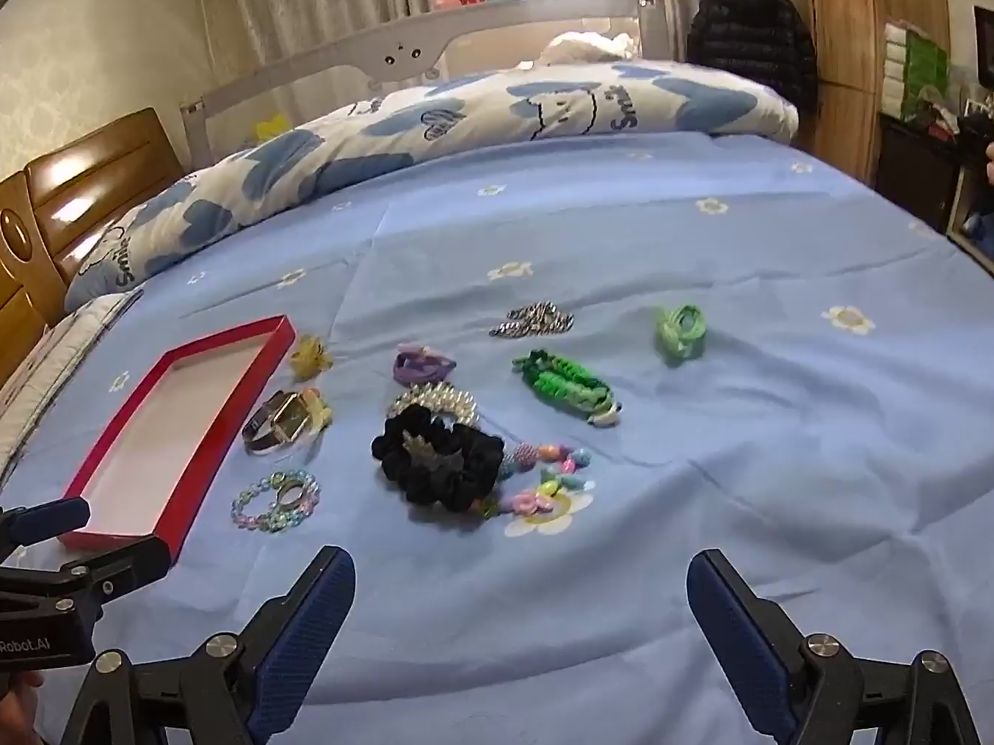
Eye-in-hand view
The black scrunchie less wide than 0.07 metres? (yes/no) Yes.
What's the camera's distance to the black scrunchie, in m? 0.235
